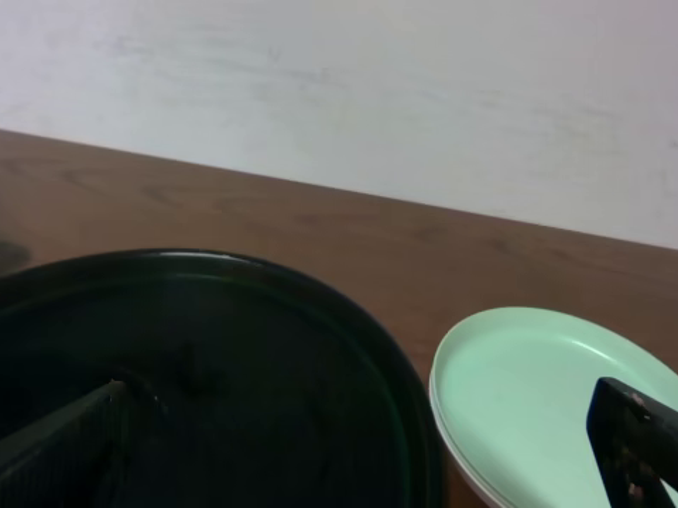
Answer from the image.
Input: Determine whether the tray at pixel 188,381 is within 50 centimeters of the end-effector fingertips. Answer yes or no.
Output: yes
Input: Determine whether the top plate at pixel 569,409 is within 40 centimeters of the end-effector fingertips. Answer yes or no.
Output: yes
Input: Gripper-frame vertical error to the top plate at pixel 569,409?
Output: down: 15.8 centimeters
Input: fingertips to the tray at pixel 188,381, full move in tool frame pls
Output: left: 11.2 centimeters, then down: 13.6 centimeters, then forward: 17.1 centimeters
